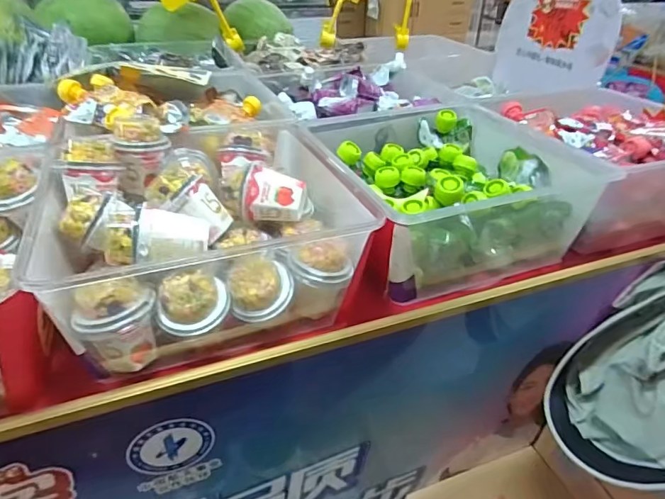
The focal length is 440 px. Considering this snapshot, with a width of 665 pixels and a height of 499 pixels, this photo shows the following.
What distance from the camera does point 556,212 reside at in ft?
1.76

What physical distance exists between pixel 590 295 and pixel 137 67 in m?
0.81

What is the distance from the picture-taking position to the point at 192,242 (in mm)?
403

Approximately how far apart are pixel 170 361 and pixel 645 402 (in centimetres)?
58.1

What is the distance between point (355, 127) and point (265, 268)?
13.99 inches

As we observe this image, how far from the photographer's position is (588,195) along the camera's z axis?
51.3 centimetres

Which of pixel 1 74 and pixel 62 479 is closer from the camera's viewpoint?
pixel 62 479

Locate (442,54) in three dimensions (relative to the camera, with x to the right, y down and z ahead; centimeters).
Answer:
(30.4, -53.9, 122.0)

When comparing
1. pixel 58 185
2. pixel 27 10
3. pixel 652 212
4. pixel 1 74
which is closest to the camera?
pixel 58 185

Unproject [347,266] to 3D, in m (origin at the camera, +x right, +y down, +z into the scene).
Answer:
(0.015, 0.017, 0.456)

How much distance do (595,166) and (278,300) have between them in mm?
391

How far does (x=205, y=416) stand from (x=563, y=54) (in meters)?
1.03

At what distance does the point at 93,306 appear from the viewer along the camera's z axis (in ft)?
1.19

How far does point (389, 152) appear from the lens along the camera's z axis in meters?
0.63

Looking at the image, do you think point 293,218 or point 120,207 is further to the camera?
point 293,218

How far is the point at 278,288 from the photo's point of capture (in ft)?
1.41

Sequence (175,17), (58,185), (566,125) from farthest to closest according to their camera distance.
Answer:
(175,17) > (566,125) > (58,185)

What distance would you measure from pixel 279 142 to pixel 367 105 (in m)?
0.16

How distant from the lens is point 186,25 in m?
1.07

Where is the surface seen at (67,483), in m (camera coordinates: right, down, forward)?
(-0.250, 0.221, 0.417)

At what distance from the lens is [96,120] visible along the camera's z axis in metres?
0.59

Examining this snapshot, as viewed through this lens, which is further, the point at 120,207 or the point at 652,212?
the point at 652,212

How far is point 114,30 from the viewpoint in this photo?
1117mm
